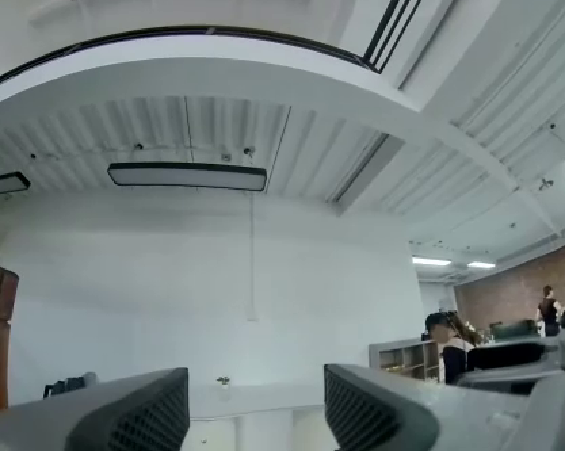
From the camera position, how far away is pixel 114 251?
140.3 cm

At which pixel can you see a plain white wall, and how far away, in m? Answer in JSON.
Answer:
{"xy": [221, 276], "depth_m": 1.567}

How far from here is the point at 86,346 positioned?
3.167ft

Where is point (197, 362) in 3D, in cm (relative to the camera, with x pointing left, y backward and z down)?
(61.2, -118.8, 98.8)

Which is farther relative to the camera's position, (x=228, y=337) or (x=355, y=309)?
(x=355, y=309)

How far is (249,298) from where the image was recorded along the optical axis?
5.059ft

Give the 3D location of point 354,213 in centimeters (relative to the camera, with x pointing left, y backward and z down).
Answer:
(-81.6, -232.4, -15.0)

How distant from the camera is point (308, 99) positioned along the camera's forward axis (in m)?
1.08

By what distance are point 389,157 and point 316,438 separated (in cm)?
203.0

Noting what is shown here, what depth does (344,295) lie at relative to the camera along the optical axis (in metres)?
1.79

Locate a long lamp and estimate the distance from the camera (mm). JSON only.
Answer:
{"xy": [187, 174], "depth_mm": 1298}

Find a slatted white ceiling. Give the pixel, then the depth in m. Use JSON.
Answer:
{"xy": [221, 127], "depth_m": 1.392}

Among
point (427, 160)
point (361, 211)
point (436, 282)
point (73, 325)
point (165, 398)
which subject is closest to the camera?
point (165, 398)

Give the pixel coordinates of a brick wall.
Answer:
(499, 297)

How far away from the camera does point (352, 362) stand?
1.50 m

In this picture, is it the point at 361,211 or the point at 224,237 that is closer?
the point at 224,237

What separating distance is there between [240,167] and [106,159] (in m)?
1.24

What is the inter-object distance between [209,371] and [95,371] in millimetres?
921

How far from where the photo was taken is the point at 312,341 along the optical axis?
1.50 meters

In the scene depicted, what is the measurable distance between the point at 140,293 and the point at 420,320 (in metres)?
2.78

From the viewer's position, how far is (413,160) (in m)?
1.57
